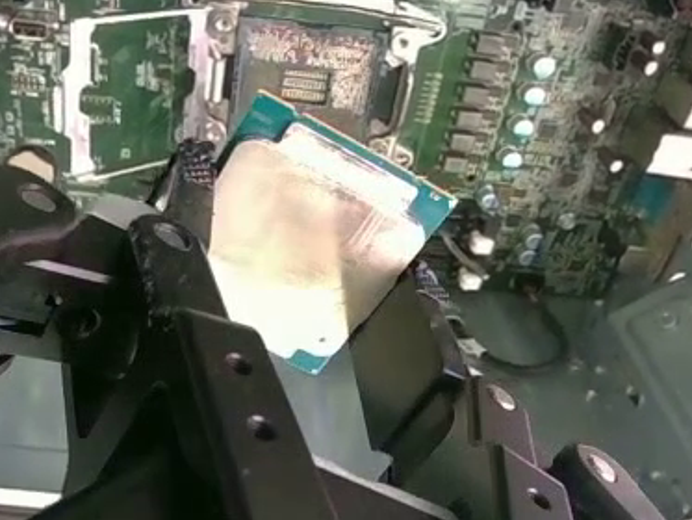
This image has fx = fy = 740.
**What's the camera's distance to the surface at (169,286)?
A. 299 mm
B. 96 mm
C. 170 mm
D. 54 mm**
B

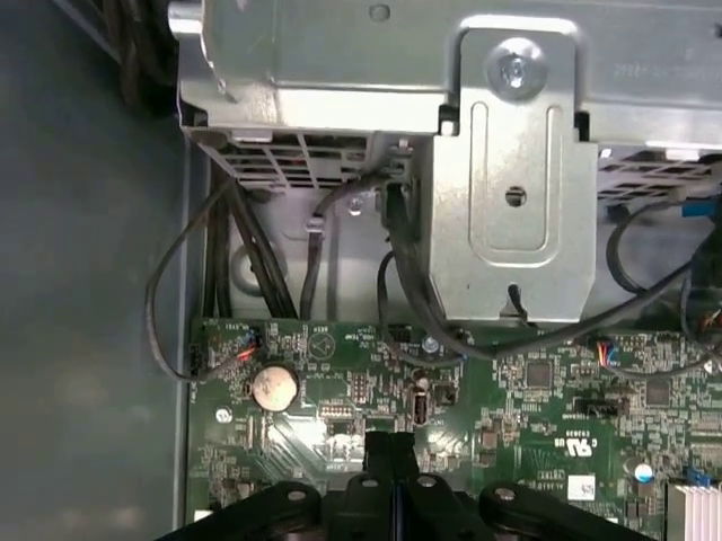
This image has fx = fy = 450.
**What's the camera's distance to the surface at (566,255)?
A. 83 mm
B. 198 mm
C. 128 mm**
C

